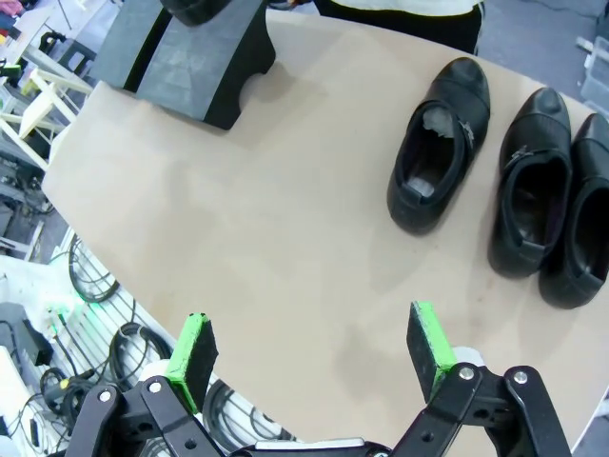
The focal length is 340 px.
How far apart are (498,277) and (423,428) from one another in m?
0.354

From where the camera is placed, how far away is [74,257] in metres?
0.777

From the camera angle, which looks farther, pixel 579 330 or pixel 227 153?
pixel 227 153

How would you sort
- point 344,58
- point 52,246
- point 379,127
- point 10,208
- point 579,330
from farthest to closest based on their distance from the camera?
point 10,208 → point 52,246 → point 344,58 → point 379,127 → point 579,330

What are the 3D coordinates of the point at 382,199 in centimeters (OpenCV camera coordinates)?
(9.8, -5.0, 43.0)

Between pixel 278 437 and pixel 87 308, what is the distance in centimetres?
57.2

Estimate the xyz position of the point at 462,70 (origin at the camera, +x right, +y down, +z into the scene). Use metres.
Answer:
(0.219, -0.232, 0.403)

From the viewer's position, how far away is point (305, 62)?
1.716ft

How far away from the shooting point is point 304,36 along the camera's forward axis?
541mm

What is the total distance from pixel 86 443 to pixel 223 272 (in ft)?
1.372

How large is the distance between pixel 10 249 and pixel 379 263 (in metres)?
2.887

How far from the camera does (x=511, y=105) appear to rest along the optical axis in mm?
398

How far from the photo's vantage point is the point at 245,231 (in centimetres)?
48.0

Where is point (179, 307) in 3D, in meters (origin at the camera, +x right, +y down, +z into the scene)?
(-0.187, 0.104, 0.487)

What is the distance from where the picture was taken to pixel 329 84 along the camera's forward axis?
49.7 centimetres

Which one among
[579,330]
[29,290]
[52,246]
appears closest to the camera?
[579,330]

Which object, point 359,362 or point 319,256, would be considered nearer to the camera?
point 359,362

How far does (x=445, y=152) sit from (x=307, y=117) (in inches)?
8.25

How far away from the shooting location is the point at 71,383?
0.650 meters

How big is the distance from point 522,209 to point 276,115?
37.7 centimetres

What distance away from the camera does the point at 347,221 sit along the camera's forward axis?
437mm

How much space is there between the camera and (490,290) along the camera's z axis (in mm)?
361

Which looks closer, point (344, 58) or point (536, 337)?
point (536, 337)
